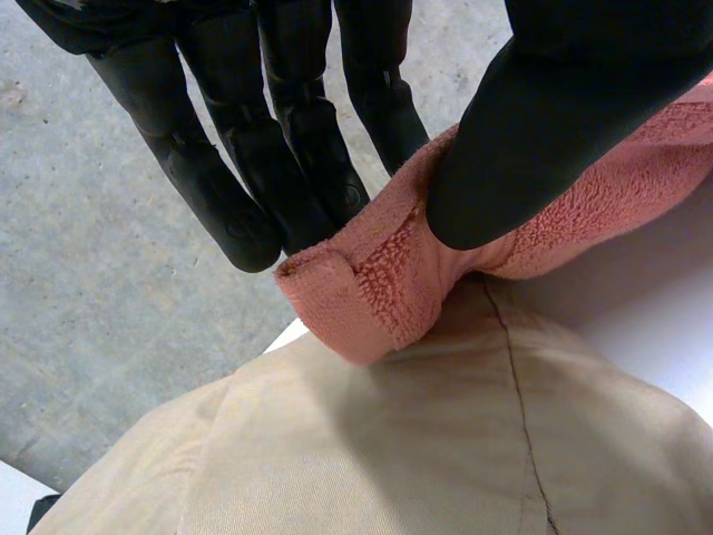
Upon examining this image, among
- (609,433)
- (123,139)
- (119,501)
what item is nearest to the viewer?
(609,433)

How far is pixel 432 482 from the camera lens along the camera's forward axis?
0.144m

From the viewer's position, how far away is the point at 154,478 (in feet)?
0.747

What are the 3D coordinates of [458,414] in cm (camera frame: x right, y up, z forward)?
(3.8, -5.4, 16.4)

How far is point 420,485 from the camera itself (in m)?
0.143

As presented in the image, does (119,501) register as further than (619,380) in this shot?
Yes

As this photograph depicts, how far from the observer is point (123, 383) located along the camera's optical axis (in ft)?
1.816

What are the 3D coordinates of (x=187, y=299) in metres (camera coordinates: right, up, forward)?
(-0.220, -0.036, 0.564)

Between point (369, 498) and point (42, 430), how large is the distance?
0.565 metres

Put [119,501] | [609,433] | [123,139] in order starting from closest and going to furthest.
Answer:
[609,433] < [119,501] < [123,139]

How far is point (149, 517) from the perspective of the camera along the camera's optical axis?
0.657 ft

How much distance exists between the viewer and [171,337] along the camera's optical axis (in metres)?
0.564

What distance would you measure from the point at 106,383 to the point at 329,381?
0.467m

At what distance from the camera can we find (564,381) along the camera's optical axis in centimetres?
16.6

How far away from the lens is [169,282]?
0.552 metres

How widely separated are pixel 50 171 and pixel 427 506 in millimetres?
526

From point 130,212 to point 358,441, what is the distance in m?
0.465

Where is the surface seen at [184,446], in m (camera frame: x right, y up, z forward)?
(-0.095, -0.096, 0.239)

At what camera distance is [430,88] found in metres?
0.653

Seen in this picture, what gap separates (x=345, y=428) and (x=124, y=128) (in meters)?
0.474

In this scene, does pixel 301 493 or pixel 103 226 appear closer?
pixel 301 493

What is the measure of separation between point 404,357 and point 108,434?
0.526 meters

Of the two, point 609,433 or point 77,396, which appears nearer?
point 609,433
